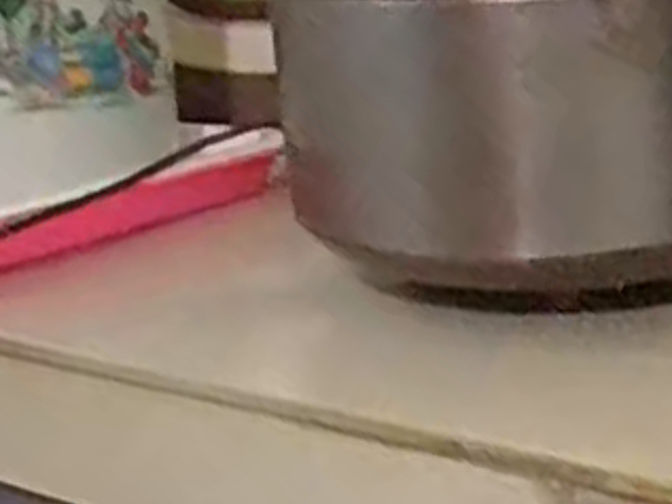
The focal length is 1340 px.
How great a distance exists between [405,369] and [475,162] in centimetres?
27.0

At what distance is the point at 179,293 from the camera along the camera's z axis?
81.1 centimetres

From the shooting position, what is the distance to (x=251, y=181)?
2.710ft

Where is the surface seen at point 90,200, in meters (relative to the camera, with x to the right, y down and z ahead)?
(-0.132, -0.028, 0.737)

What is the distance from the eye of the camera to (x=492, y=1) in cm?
52.8

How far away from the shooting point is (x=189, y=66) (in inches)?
40.52

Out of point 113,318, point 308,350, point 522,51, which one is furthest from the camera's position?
point 308,350

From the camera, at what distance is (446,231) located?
0.600 m

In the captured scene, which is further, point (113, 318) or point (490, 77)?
point (113, 318)

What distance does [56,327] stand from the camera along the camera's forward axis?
75.9 centimetres

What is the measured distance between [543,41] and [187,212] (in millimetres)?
316

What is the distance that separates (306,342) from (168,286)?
10.8cm

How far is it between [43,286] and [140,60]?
175 mm

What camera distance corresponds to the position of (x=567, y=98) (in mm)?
557

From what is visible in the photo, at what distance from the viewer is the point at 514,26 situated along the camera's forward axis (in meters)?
0.541

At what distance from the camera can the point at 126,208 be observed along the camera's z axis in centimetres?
76.2

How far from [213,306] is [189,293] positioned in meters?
0.020

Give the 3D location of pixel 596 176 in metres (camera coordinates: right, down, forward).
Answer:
(0.115, -0.033, 0.585)

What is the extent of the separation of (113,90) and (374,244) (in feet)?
0.855

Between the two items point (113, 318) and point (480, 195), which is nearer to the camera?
point (480, 195)

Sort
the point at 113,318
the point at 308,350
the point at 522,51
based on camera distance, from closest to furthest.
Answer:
the point at 522,51 → the point at 113,318 → the point at 308,350

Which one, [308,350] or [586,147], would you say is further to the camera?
[308,350]

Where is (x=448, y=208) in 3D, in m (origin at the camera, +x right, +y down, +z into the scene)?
(0.050, -0.019, 0.595)
